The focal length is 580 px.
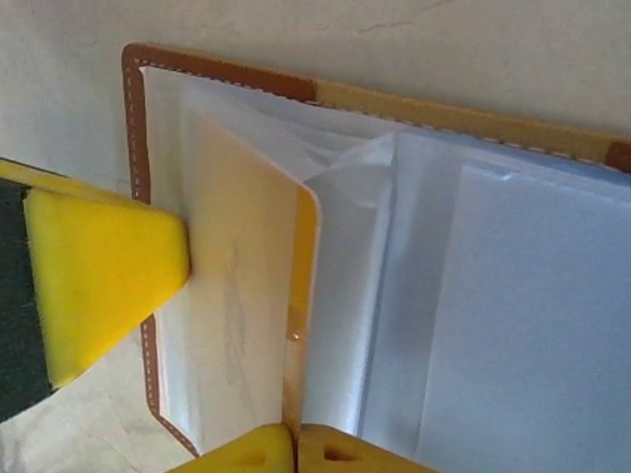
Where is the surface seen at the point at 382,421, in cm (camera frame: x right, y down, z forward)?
(1.2, 3.4, 10.7)

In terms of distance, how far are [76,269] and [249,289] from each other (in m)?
0.032

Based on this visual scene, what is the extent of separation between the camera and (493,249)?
0.273ft

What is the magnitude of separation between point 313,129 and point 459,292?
36mm

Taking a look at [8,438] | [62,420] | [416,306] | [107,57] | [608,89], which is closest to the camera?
[608,89]

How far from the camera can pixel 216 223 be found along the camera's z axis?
0.116 meters

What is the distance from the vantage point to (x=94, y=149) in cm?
15.4

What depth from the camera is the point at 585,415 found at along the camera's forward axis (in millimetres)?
83

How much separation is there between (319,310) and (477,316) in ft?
0.086

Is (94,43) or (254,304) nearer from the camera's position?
(254,304)

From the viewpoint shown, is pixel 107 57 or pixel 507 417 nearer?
pixel 507 417

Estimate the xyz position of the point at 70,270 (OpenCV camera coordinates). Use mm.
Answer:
(-42, 6, 97)

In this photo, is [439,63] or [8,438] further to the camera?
[8,438]

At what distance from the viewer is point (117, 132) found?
0.473 ft

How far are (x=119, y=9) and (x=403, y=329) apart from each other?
9.4 cm

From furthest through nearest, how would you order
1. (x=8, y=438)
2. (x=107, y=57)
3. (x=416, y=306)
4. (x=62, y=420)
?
(x=8, y=438) > (x=62, y=420) > (x=107, y=57) > (x=416, y=306)

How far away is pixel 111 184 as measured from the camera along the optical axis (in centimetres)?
15.4

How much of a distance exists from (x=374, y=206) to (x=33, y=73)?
0.407 feet

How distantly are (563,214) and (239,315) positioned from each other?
0.215ft

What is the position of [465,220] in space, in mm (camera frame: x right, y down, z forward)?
(21, -2, 84)

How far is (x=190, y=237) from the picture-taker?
12.7 cm

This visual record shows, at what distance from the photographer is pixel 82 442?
0.754 feet

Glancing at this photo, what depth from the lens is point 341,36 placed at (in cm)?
9.3
